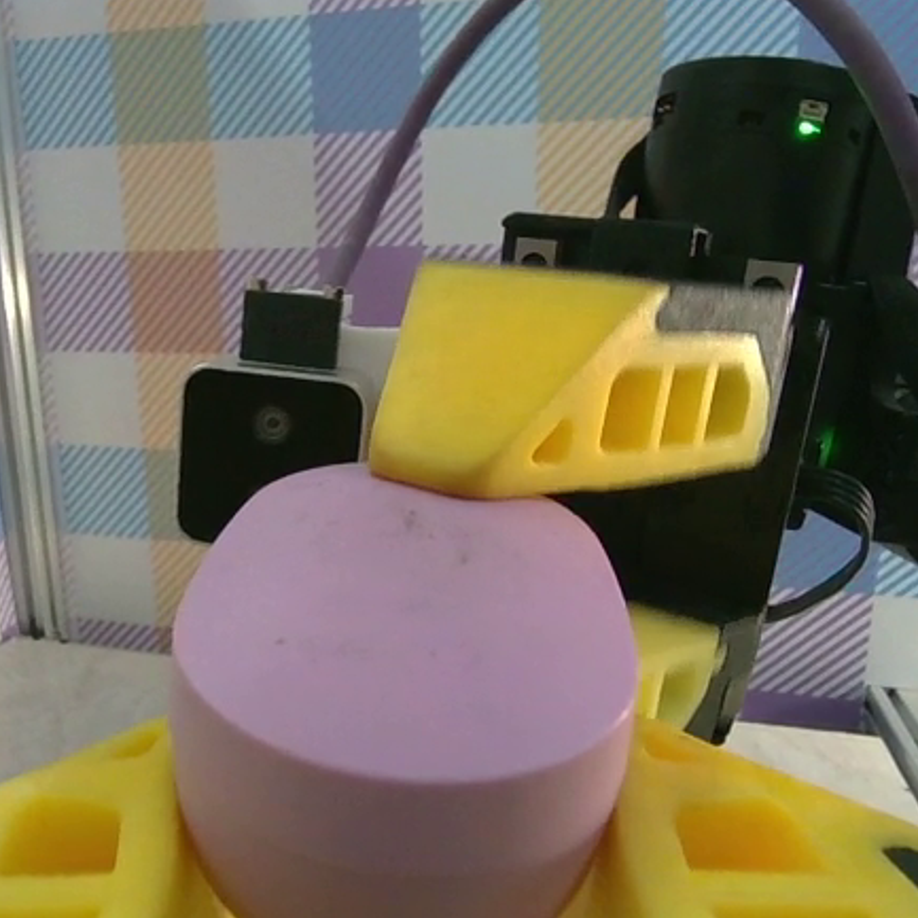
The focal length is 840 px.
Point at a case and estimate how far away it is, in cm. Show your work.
Location: (395, 681)
Edges: (170, 710), (632, 710)
Apparent size = 632 - 170 = 462 px
Physical size ≈ 3.7 cm
Distance from the camera = focal length * physical size / apparent size = 840 * 3.7 / 462 = 6.7 cm
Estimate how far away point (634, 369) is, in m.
0.10
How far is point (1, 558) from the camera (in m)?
0.78
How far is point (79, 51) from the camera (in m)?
0.69
